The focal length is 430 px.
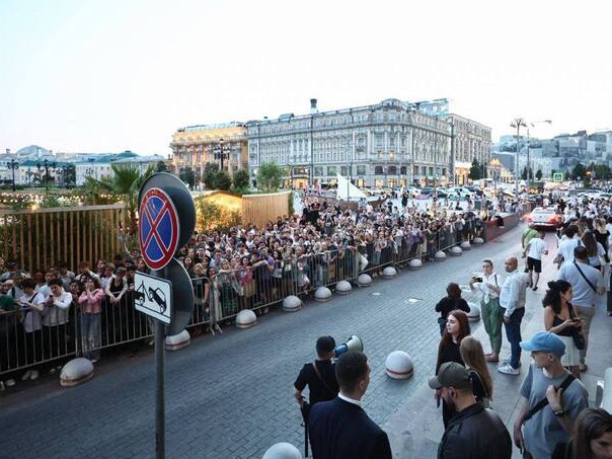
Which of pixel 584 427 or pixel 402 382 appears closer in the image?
pixel 584 427

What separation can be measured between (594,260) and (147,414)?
893 cm

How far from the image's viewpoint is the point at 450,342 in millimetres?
4873

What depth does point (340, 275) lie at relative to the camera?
43.5ft

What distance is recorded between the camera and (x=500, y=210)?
38.1m

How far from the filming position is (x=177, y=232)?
2.85 metres

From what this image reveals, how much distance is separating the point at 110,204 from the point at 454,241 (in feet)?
50.4

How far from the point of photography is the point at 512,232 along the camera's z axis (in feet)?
92.5

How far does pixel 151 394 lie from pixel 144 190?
446 cm

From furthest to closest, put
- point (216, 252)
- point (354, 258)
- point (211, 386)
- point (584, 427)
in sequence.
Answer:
1. point (354, 258)
2. point (216, 252)
3. point (211, 386)
4. point (584, 427)

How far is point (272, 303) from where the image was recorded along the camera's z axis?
10.8 m

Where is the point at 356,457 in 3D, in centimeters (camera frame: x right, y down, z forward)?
(30, 138, 262)

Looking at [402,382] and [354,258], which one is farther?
[354,258]

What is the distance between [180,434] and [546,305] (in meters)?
4.81

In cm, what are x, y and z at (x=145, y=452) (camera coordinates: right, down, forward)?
(-190, 264, 504)

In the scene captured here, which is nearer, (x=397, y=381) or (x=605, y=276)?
(x=397, y=381)

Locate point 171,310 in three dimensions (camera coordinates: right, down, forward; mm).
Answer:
(-901, 544, 2856)

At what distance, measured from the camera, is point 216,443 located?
5185mm

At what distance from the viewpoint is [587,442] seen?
251 cm

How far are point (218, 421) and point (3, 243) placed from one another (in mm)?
8004

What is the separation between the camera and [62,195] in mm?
14349

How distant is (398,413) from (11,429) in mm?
5062

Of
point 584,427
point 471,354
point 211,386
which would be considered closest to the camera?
point 584,427
